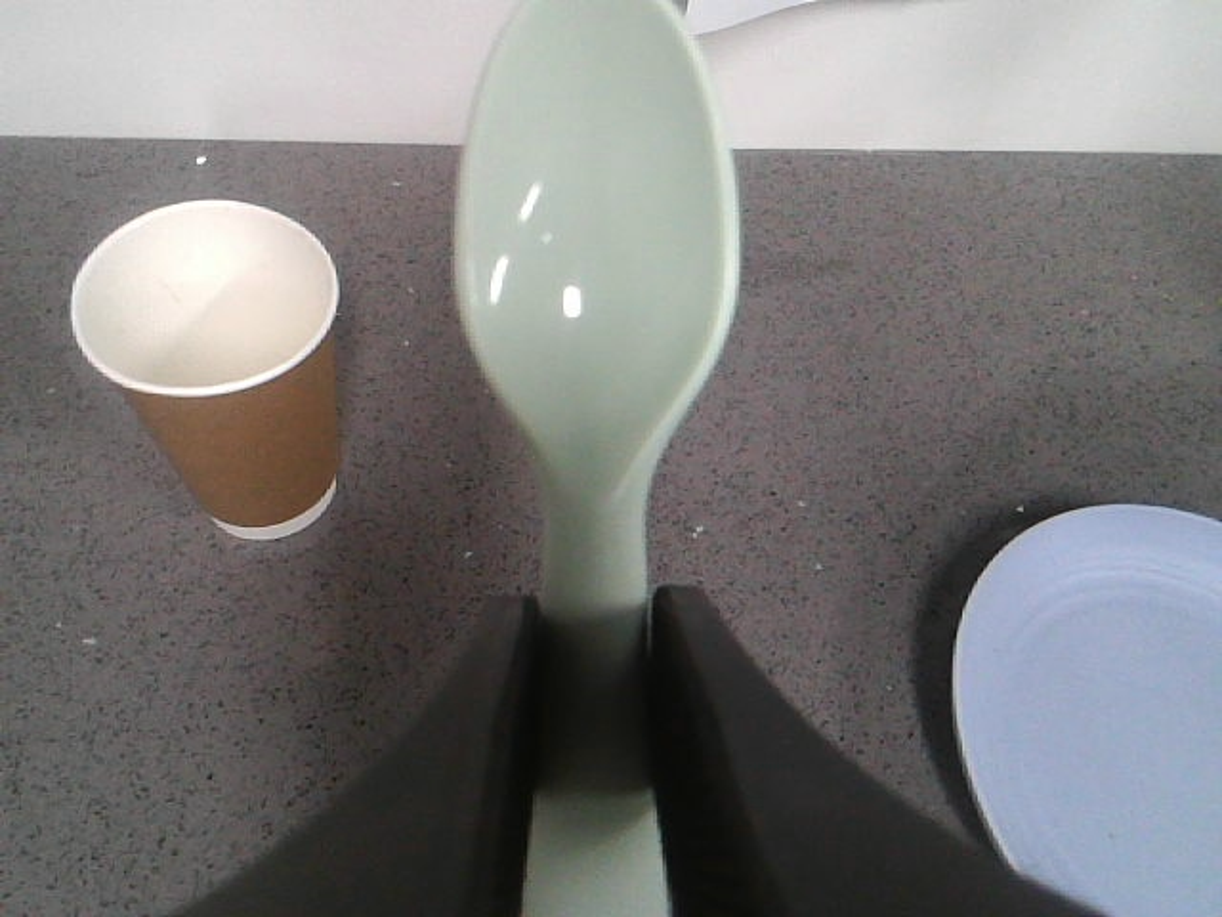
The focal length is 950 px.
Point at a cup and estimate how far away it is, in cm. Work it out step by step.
Pixel: (205, 300)
Edges: (140, 218), (336, 472)
Size in pixels = √((336 − 140)² + (472 − 218)²) = 321 px
Actual size ≈ 12.8 cm
Distance = focal length × actual size / size in pixels = 950 × 12.8 / 321 = 37.9 cm
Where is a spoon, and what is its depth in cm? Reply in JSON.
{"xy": [596, 224], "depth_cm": 13.4}
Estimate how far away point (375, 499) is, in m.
0.44
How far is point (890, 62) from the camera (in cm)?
57.0
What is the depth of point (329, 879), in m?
0.06
